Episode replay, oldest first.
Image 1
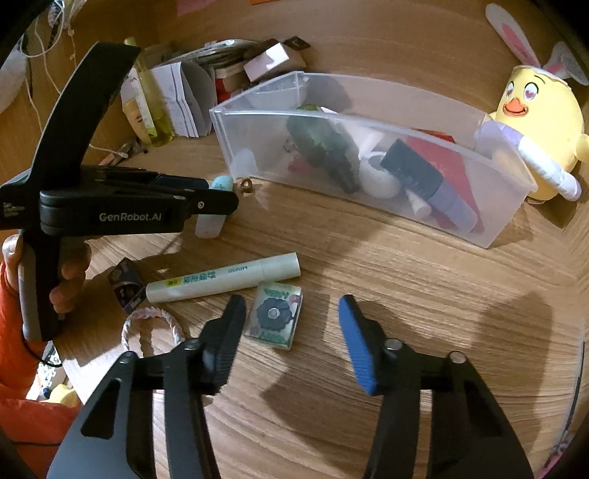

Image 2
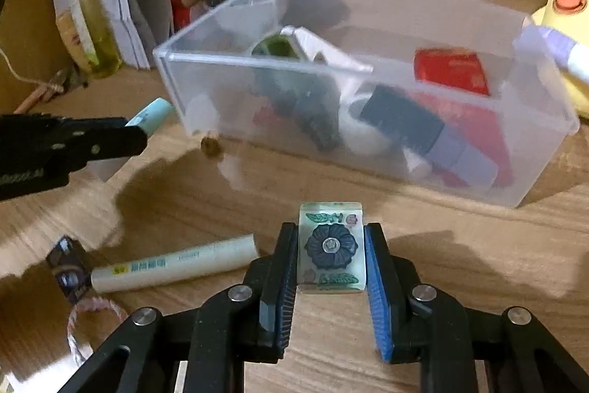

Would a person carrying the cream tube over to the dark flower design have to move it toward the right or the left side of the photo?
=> right
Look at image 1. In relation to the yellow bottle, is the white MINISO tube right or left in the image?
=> right
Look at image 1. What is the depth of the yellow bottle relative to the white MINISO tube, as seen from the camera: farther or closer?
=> farther
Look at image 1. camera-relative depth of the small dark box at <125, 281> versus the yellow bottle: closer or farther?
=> closer
